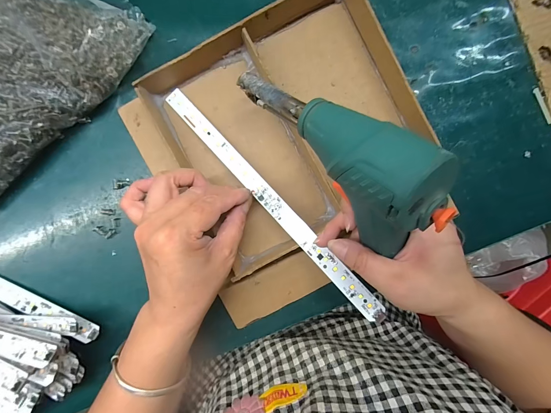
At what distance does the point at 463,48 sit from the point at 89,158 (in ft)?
1.31

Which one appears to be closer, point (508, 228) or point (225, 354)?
point (508, 228)

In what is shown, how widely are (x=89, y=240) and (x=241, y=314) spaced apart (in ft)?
0.57

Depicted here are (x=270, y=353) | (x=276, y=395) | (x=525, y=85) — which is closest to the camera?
(x=276, y=395)

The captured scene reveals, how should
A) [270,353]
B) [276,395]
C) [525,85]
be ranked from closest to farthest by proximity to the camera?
1. [276,395]
2. [270,353]
3. [525,85]

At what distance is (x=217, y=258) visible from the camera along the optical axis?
0.22m

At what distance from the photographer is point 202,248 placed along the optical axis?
0.680 ft

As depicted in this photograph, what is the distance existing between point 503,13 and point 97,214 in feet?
1.50

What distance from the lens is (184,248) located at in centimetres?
19.4

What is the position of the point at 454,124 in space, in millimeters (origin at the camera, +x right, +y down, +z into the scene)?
(182, -83, 281)

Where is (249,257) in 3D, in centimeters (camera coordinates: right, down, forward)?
(-2.7, 5.2, 28.1)

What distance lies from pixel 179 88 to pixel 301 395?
11.59 inches

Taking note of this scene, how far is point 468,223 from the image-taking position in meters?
0.28

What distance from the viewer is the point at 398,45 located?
0.28 meters

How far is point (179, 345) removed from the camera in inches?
8.68

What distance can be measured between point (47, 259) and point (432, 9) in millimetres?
470

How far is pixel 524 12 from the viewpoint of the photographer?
0.27 metres

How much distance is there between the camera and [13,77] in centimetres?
23.9

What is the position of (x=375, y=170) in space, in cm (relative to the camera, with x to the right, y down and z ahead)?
(4.8, -1.8, 13.5)

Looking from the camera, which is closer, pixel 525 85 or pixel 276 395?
pixel 276 395

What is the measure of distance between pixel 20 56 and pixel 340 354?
373mm

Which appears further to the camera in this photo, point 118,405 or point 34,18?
point 34,18

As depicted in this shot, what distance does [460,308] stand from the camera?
0.20m
